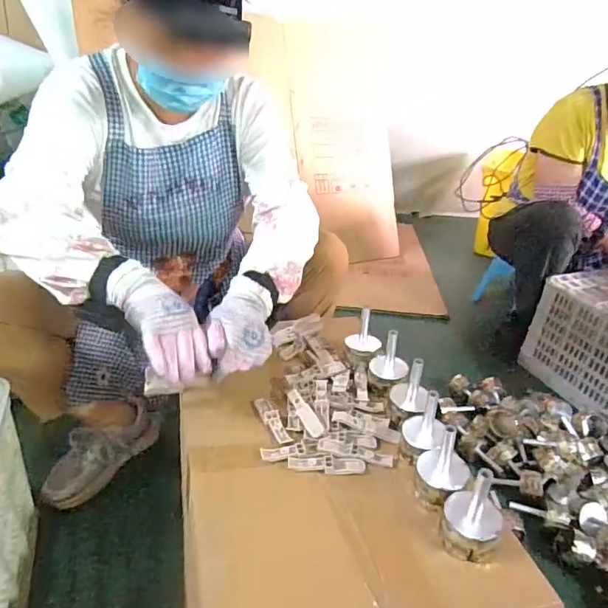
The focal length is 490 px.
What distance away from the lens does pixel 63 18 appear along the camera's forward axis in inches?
66.57

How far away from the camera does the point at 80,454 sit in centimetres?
97.1

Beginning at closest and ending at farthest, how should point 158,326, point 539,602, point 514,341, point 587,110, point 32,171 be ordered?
point 539,602
point 158,326
point 32,171
point 587,110
point 514,341

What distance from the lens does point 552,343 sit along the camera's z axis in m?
1.489

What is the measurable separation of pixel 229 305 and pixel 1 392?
0.386 m

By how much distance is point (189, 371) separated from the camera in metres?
0.663

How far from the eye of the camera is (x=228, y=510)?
58.9 cm

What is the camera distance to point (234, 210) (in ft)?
3.141

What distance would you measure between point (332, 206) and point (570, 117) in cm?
91.9

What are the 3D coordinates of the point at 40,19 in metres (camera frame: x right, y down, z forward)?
(-0.908, -0.979, 1.683)

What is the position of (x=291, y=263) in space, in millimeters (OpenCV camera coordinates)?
(-21, -66, 800)

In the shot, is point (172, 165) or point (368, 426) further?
point (172, 165)

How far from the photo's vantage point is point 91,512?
95.4cm

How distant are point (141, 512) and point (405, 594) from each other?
673 millimetres

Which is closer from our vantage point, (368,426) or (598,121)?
(368,426)

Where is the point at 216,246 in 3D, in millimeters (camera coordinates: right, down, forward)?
(-173, -115, 970)

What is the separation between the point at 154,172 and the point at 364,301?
141.8 cm

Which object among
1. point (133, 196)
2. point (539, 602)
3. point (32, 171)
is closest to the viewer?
point (539, 602)

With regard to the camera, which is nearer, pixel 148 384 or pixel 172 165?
pixel 148 384

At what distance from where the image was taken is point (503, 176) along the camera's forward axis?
1.831 metres

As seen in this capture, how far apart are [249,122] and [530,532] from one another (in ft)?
3.177

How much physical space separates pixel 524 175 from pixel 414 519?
4.659ft

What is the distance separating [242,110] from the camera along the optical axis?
2.879ft
